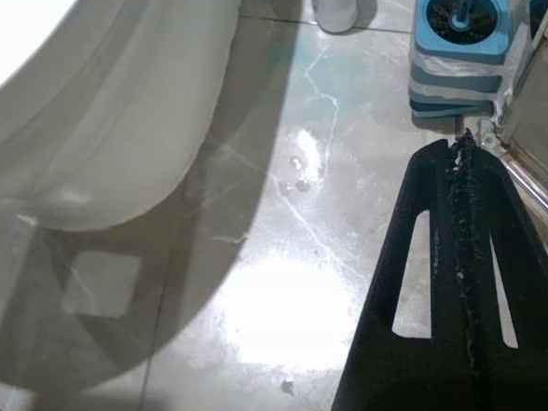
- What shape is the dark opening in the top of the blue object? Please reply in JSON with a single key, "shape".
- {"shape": "round"}
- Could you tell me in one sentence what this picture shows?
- A black gripper reaches over a shiny grey marble-look tiled floor, with a large white rounded fixture on the left and a blue object with a round dark opening at the top right.
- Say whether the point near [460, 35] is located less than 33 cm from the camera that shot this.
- No.
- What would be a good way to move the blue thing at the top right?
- Hold its sides and keep it upright.
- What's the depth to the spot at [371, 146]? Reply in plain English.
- Depth: 75.2 cm.
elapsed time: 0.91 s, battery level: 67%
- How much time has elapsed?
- 0.91 s
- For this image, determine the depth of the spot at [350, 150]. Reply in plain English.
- About 75.5 cm from the camera.
